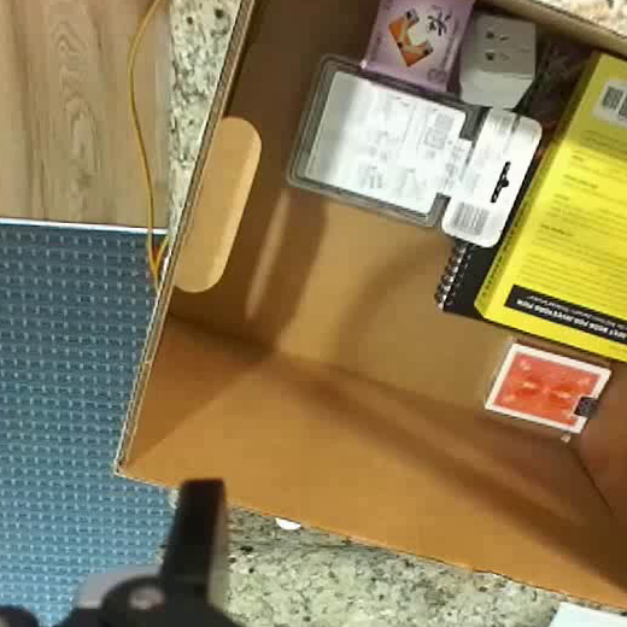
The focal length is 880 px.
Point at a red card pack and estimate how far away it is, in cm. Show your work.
Location: (548, 388)
Endpoints: (496, 375), (596, 402)
Size in pixels = sqrt((596 - 496)**2 + (402 - 375)**2) = 104 px
True size ~ 9.3 cm
Depth = focal length * true size / size in pixels = 880 * 9.3 / 104 = 78.7 cm
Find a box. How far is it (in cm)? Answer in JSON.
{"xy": [374, 473], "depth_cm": 63.3}
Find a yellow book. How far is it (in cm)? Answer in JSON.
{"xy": [625, 200], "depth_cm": 66.7}
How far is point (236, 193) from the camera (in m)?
0.499
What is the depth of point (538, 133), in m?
0.660
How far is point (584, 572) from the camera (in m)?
0.611
